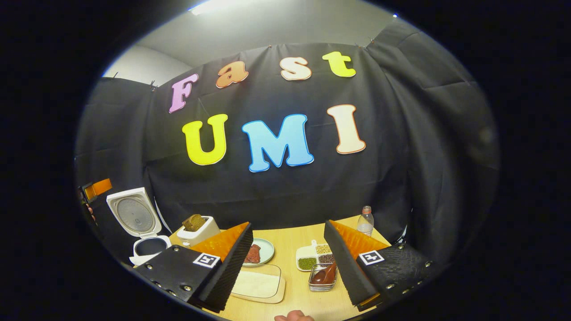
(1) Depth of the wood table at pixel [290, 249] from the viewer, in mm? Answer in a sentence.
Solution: The distance between the lens and the wood table at pixel [290, 249] is 503 millimeters.
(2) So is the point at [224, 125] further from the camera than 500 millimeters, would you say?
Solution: Yep
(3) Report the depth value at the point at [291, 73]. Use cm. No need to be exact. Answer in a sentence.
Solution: From the lens, the point at [291, 73] is about 76 centimeters away.
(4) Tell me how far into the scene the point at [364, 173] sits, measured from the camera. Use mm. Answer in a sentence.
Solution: Relative to the camera, the point at [364, 173] sits at a depth of 737 millimeters.
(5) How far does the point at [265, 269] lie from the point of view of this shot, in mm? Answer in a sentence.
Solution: The range from the camera to the point at [265, 269] is 390 millimeters.
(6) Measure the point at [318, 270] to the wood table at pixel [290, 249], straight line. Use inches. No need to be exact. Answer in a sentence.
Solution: The segment joining the point at [318, 270] and the wood table at pixel [290, 249] has a length of 8 inches.
